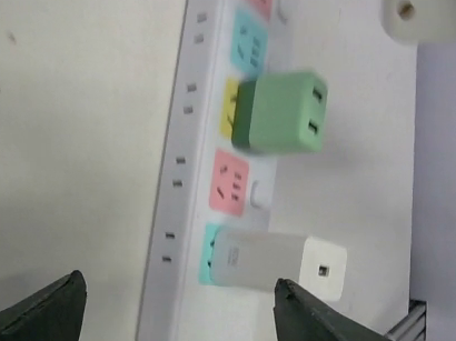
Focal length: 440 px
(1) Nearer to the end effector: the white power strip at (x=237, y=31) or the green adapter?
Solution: The green adapter.
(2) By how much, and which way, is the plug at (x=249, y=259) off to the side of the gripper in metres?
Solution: 0.033 meters right.
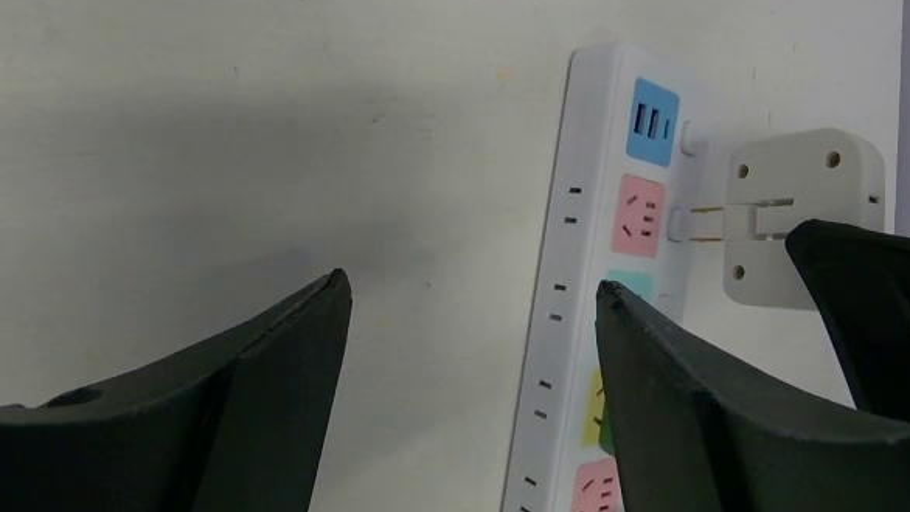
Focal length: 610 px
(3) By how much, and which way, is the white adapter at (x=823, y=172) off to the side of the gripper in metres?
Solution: 0.119 meters right.
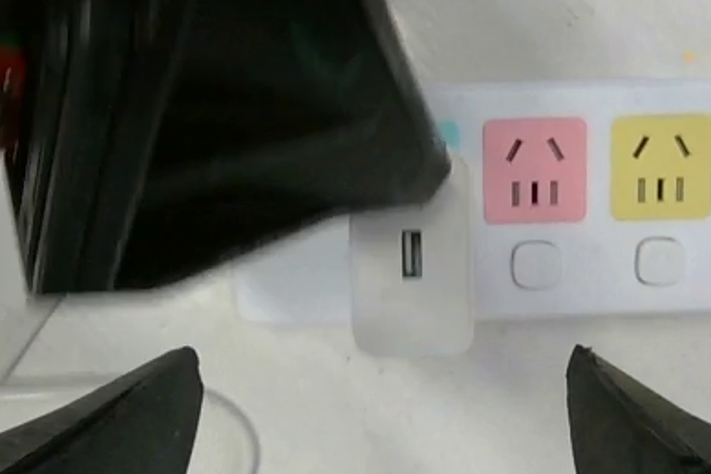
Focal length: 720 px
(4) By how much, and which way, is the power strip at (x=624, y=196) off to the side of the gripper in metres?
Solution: 0.076 meters right.
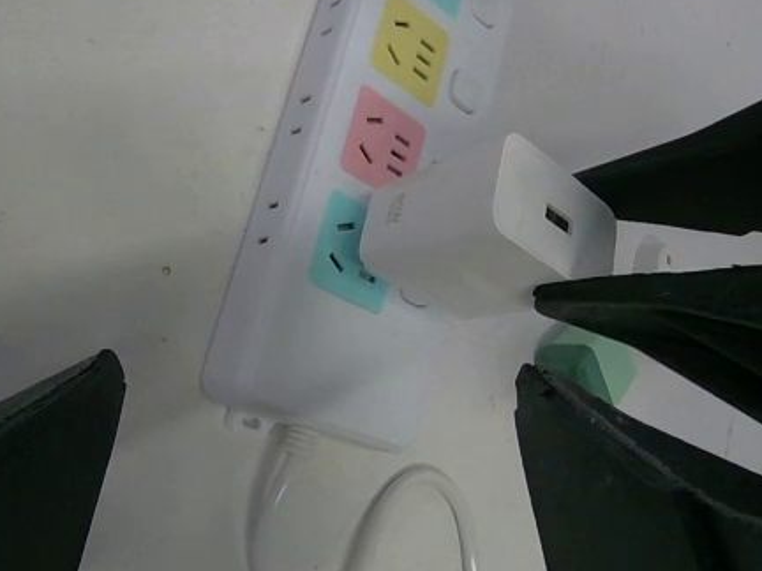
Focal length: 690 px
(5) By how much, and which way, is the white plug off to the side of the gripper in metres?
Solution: 0.043 meters right.
